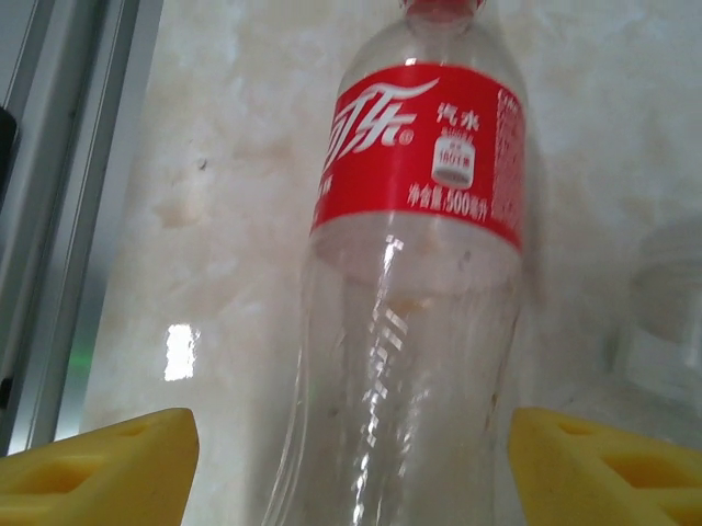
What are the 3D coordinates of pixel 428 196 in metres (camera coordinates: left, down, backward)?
(-0.018, -0.017, -0.101)

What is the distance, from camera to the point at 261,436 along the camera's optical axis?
14.1 cm

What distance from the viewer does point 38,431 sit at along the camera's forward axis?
153 millimetres

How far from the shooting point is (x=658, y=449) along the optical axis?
0.071m

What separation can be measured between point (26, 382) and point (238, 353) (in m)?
0.084

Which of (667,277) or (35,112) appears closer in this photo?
(667,277)

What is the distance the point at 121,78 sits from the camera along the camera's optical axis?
0.665ft

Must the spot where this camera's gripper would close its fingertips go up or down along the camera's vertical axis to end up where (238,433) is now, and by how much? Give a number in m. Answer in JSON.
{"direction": "down", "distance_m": 0.019}

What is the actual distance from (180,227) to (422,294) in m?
0.108

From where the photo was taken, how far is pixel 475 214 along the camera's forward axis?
0.102 meters

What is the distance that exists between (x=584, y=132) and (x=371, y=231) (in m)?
0.131

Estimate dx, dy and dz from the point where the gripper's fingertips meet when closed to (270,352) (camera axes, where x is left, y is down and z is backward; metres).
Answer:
(0.029, -0.006, -0.057)

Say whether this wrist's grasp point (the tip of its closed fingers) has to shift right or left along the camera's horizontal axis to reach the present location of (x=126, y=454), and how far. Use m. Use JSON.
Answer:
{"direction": "left", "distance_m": 0.037}

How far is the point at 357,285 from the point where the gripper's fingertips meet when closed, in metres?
0.033

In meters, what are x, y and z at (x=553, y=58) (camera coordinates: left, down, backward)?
(-0.092, -0.095, -0.193)

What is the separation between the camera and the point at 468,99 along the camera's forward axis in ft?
0.357

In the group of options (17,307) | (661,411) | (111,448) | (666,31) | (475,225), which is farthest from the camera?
(666,31)

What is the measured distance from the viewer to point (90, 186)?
0.600 ft

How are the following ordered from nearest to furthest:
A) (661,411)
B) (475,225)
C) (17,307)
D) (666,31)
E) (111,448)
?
(111,448), (475,225), (661,411), (17,307), (666,31)

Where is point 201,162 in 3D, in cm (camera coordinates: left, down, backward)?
(6.1, -4.3, -17.6)

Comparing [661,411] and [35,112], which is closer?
[661,411]

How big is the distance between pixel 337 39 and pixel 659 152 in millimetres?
147

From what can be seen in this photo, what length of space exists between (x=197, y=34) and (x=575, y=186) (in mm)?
181

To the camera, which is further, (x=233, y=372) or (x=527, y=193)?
(x=527, y=193)

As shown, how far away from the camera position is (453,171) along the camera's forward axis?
10.3cm

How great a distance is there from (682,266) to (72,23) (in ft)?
0.943

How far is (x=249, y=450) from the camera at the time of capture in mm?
140
